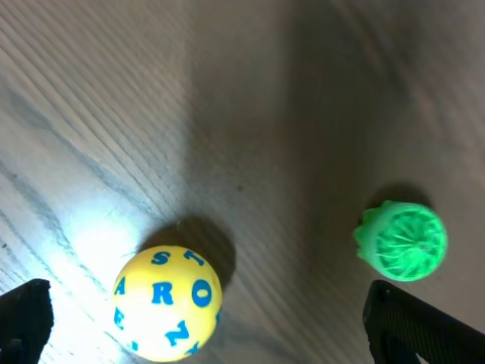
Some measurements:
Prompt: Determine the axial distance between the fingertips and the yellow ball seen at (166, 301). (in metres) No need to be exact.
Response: 0.05

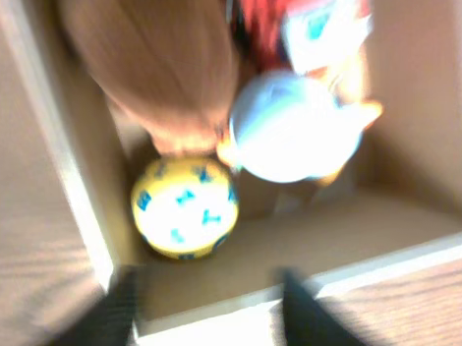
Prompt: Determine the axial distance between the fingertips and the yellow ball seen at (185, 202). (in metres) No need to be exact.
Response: 0.08

